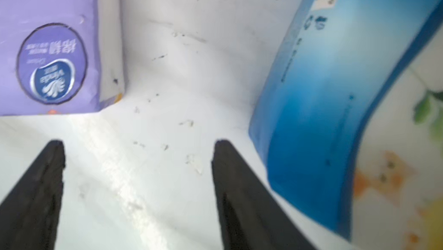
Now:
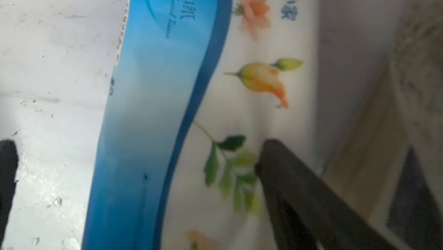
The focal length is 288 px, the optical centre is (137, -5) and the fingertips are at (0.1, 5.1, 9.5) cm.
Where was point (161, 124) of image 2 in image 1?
[374, 60]
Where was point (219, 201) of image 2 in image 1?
[425, 139]
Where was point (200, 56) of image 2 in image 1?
[426, 14]
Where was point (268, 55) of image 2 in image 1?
out of view
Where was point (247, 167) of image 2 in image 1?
out of view
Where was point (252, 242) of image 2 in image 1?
out of view
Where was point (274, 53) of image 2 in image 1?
out of view
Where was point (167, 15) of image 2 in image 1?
out of view
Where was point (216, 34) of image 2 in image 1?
out of view
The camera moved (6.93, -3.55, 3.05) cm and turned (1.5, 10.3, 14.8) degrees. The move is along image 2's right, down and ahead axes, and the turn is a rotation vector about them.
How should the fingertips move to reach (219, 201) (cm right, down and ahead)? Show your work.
In image 1: (425, 139)
Lens distortion: small
Without the rotation = (425, 139) rotated by (-1.5, -10.3, -14.8) degrees = (361, 64)
Disparity in x = 361 - 219 = 142 px
Pixels from centre = 361 - 137 = 224 px
Depth = (focal length × move right - pixels from centre × move ahead) / disparity = (288 × 6.93 - 224 × 3.05) / 142 = (1995.84 - 683.2) / 142 = 1312.64 / 142 = 9.2 cm
Right of the camera ≈ 2.7 cm
Down from the camera ≈ 6.1 cm
From the fingertips = (right, down, depth) - fingertips = (2.7, 6.1, 9.2) - (0.1, 5.1, 9.5) = (2.6, 1.0, -0.3) cm
Between the fingers? maybe
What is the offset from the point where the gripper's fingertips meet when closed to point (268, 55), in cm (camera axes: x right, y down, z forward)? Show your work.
In image 1: out of view, so can't triangulate
Depth ≈ 9.3 cm
Right of the camera ≈ 4.3 cm
Down from the camera ≈ 1.8 cm
From the fingertips = (right, down, depth) - fingertips = (4.3, 1.8, 9.3) - (0.1, 5.1, 9.5) = (4.2, -3.3, -0.2) cm
Between the fingers? no
